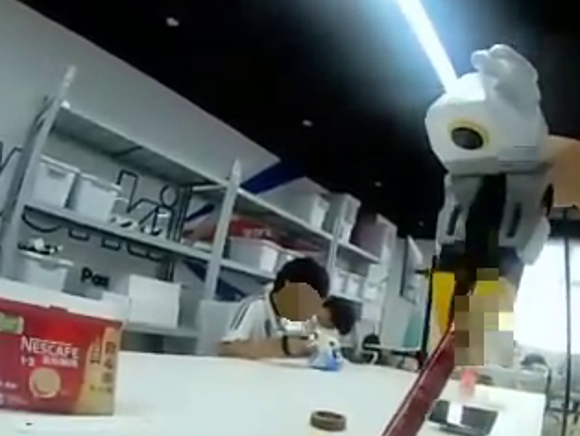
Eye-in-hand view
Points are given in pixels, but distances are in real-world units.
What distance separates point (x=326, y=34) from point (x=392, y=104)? Looks like 91.5 centimetres.
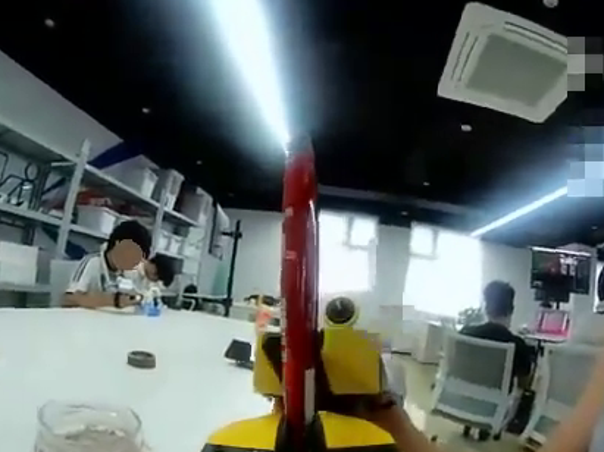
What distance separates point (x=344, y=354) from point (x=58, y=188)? Looks like 340.2 centimetres.
